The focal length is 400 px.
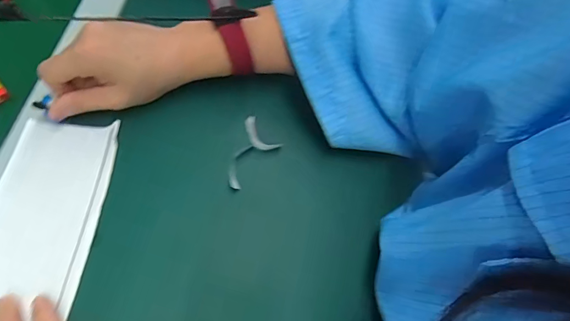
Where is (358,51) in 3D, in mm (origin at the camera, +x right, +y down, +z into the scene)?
(55, -85, 315)

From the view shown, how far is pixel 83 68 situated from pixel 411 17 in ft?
0.80

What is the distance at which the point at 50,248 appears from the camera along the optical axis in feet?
0.93

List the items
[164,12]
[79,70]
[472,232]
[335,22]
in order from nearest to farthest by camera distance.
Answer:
1. [472,232]
2. [79,70]
3. [335,22]
4. [164,12]

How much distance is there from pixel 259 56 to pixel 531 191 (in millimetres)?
219

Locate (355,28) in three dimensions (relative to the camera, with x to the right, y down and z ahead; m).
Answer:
(0.053, -0.102, 0.313)

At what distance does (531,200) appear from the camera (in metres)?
0.19

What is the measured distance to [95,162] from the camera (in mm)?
309

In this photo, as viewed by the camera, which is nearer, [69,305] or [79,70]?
[69,305]

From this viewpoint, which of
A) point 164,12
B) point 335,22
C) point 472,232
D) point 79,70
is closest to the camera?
point 472,232

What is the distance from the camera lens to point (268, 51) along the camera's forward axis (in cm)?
33.2

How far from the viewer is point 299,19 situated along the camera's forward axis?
321 mm

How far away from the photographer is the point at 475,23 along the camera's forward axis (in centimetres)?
25.7

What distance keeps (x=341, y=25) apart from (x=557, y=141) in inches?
6.86

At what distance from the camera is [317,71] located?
31.8cm

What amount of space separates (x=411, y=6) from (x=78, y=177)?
0.938 ft

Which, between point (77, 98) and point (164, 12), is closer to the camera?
point (77, 98)

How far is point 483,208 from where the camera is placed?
21.2 centimetres

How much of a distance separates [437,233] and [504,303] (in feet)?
0.14

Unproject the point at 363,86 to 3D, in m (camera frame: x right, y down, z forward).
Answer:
(0.060, -0.058, 0.316)

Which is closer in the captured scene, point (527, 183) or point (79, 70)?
point (527, 183)

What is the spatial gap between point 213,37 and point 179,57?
3.2cm

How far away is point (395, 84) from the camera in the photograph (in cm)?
31.1
